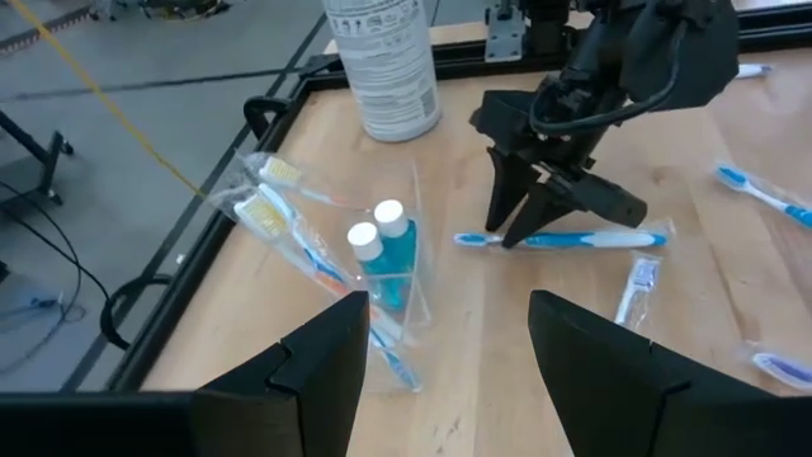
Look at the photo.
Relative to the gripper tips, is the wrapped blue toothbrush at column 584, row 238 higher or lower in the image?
The wrapped blue toothbrush at column 584, row 238 is higher in the image.
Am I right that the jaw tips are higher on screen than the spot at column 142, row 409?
Yes.
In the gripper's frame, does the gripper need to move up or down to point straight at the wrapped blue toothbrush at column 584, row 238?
You'd move down.
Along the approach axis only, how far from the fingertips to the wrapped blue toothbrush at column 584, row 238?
Close to 24.6 cm.
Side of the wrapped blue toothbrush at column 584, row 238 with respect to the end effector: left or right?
Confirmed: right.
